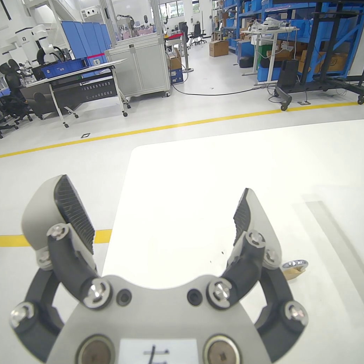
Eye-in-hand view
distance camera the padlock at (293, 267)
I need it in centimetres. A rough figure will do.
23
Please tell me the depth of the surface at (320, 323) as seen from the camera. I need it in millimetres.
210
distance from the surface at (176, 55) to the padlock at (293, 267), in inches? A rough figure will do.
171
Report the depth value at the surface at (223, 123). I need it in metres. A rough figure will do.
2.15
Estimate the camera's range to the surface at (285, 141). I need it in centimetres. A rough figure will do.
48
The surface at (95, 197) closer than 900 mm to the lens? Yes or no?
No.
